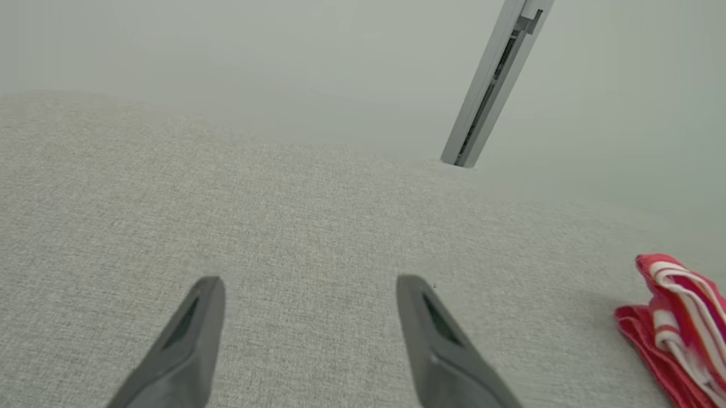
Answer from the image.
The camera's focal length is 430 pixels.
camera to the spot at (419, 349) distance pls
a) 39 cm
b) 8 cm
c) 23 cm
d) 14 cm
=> b) 8 cm
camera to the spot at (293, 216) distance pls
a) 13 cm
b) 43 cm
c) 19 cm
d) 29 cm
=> d) 29 cm
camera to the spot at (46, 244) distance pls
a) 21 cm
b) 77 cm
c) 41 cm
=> a) 21 cm
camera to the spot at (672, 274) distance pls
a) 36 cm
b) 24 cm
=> b) 24 cm
